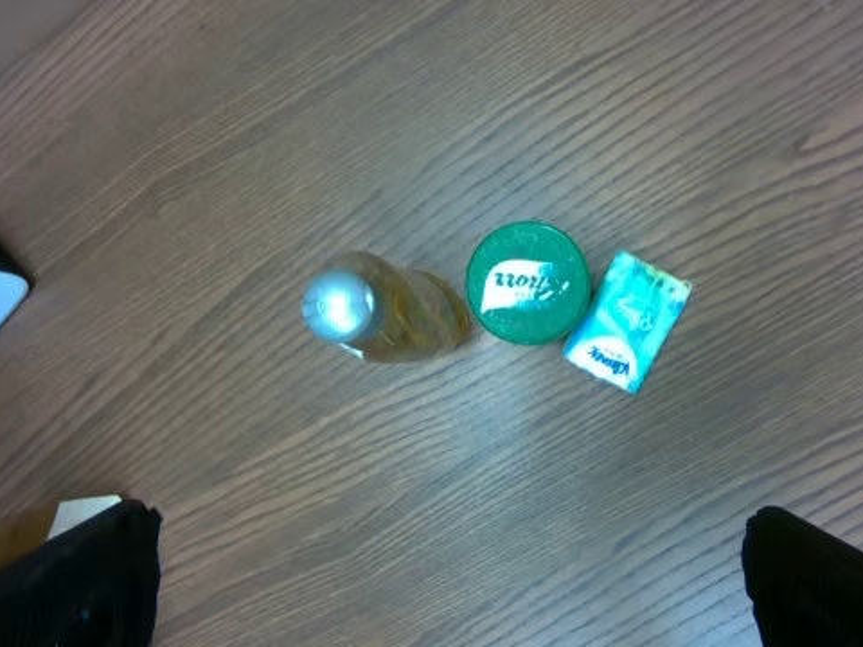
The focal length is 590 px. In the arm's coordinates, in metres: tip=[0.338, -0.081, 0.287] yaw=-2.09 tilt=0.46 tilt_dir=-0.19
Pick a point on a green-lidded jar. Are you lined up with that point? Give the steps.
Green-lidded jar: pixel (529, 277)
Spot straight below the gripper: (538, 378)
Offset right in the image ≈ -0.001 m
Offset up in the image ≈ 0.059 m
Image right, in the arm's axes = (cos(yaw), sin(yaw)) = (cos(-2.09), sin(-2.09)) = (-0.496, -0.868)
Image up, in the arm's axes = (-sin(yaw), cos(yaw)) = (0.868, -0.496)
Move = offset right * image right + offset up * image up = -0.001 * (-0.496, -0.868) + 0.059 * (0.868, -0.496) = (0.052, -0.028) m
Goal = tip + move = (0.338, -0.081) + (0.052, -0.028) = (0.390, -0.109) m
Length of the move = sqrt(0.052^2 + (-0.028)^2) = 0.059 m
Lined up (within 0.02 m)? 0.059 >= 0.02, so no
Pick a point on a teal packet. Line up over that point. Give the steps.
Teal packet: pixel (617, 340)
Spot straight below the gripper: (538, 378)
Offset right in the image ≈ 0.047 m
Offset up in the image ≈ 0.026 m
Image right, in the arm's axes = (cos(yaw), sin(yaw)) = (cos(-2.09), sin(-2.09)) = (-0.496, -0.868)
Image up, in the arm's axes = (-sin(yaw), cos(yaw)) = (0.868, -0.496)
Move = offset right * image right + offset up * image up = 0.047 * (-0.496, -0.868) + 0.026 * (0.868, -0.496) = (-0.001, -0.054) m
Goal = tip + move = (0.338, -0.081) + (-0.001, -0.054) = (0.337, -0.135) m
Length of the move = sqrt((-0.001)^2 + (-0.054)^2) = 0.054 m
Lined up already (within 0.02 m)? 0.054 >= 0.02, so no
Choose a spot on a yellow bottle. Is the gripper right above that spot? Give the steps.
Yellow bottle: pixel (382, 308)
Spot straight below the gripper: (538, 378)
Offset right in the image ≈ -0.058 m
Offset up in the image ≈ 0.042 m
Image right, in the arm's axes = (cos(yaw), sin(yaw)) = (cos(-2.09), sin(-2.09)) = (-0.496, -0.868)
Image up, in the arm's axes = (-sin(yaw), cos(yaw)) = (0.868, -0.496)
Move = offset right * image right + offset up * image up = -0.058 * (-0.496, -0.868) + 0.042 * (0.868, -0.496) = (0.065, 0.030) m
Goal = tip + move = (0.338, -0.081) + (0.065, 0.030) = (0.403, -0.051) m
Length of the move = sqrt(0.065^2 + 0.030^2) = 0.072 m
Lined up (within 0.02 m)? 0.072 >= 0.02, so no
